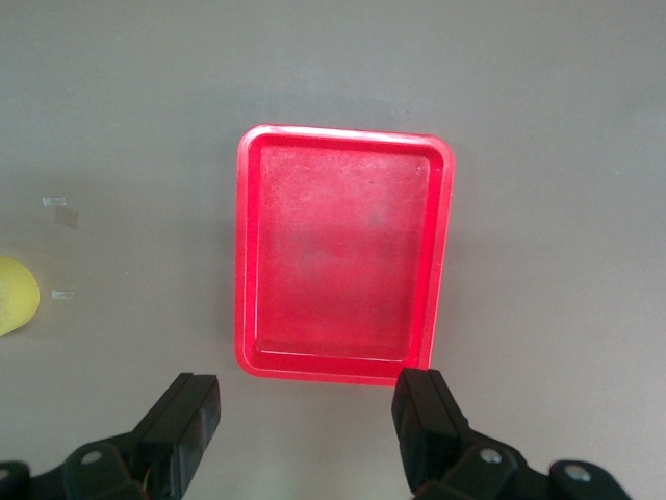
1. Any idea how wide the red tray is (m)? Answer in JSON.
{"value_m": 0.261}
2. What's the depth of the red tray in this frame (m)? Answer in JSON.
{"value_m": 0.529}
